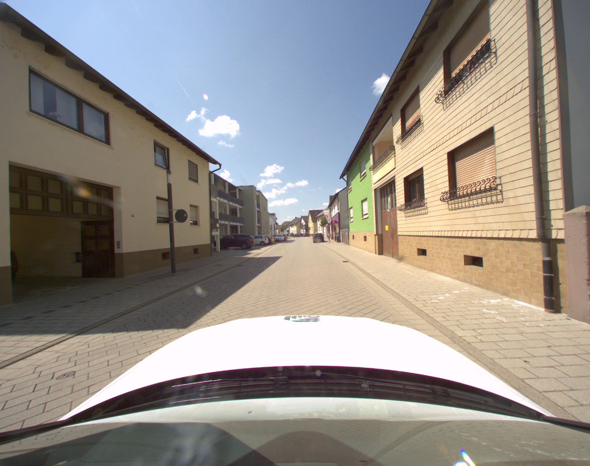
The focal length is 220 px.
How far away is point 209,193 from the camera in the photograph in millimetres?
16742

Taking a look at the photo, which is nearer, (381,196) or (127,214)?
(127,214)

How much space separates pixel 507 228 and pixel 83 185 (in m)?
12.4

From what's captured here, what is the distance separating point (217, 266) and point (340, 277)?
23.9 ft

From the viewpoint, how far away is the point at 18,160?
19.2 ft

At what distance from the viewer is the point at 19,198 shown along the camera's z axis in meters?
6.03

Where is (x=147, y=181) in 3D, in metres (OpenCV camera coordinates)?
(-7.16, -2.33, 10.42)

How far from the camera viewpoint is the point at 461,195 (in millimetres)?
5462

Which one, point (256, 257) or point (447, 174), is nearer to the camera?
point (447, 174)

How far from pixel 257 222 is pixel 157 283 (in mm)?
34333

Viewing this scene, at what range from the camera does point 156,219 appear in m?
11.0

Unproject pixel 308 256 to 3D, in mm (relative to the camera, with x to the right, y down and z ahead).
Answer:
(613, 1630, 14868)

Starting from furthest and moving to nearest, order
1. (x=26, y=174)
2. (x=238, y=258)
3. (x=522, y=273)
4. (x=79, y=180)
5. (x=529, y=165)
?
(x=238, y=258) → (x=79, y=180) → (x=26, y=174) → (x=522, y=273) → (x=529, y=165)

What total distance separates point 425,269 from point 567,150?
5016 mm

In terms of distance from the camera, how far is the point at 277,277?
7921 millimetres

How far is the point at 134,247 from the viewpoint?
9.55 m

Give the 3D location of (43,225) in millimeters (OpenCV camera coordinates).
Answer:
(-11033, -269, 9523)

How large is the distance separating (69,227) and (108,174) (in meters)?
3.34

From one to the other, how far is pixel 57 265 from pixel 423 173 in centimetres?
1503

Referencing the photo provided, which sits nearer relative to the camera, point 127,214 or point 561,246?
point 561,246

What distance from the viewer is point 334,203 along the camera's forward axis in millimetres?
35939

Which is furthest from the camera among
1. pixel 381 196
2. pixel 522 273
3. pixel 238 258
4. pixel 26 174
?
pixel 238 258

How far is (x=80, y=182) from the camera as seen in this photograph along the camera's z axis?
7.73 m
